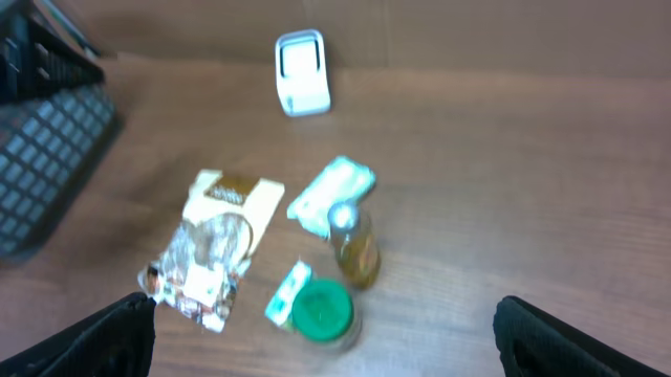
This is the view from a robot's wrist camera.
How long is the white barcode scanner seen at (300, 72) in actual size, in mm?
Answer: 152 mm
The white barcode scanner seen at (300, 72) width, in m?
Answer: 0.094 m
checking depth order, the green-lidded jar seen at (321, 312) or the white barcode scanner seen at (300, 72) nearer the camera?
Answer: the green-lidded jar
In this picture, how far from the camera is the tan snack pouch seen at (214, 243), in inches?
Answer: 19.6 in
